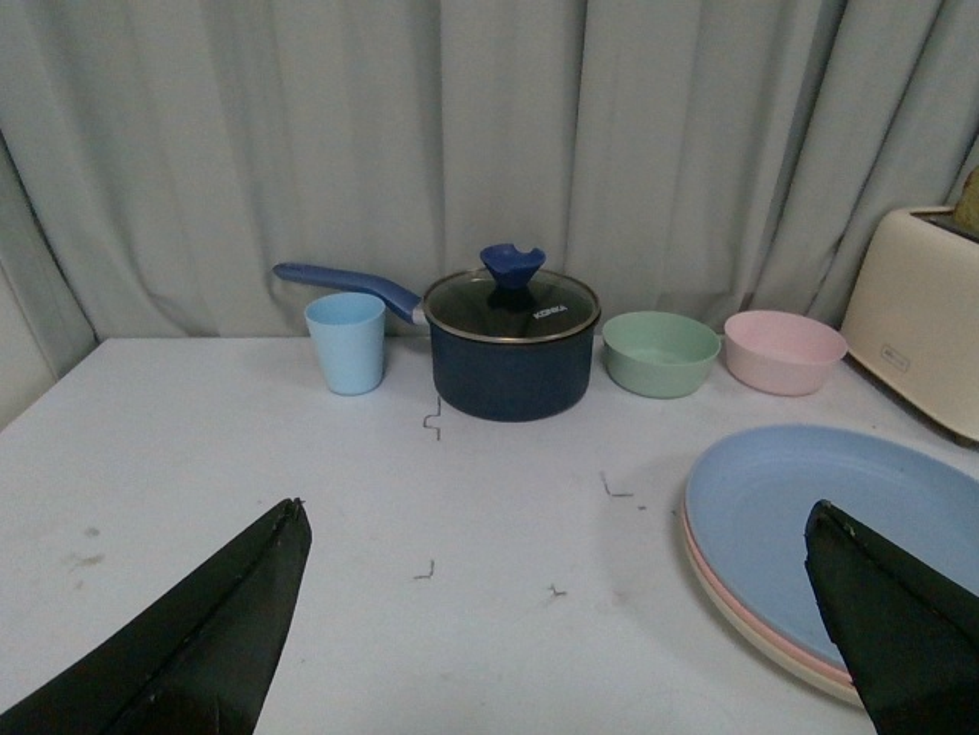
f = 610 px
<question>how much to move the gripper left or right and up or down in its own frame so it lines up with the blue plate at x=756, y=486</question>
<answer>Right 20.1 centimeters / down 24.4 centimeters.</answer>
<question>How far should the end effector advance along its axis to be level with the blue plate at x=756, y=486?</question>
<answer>About 29.2 centimeters.</answer>
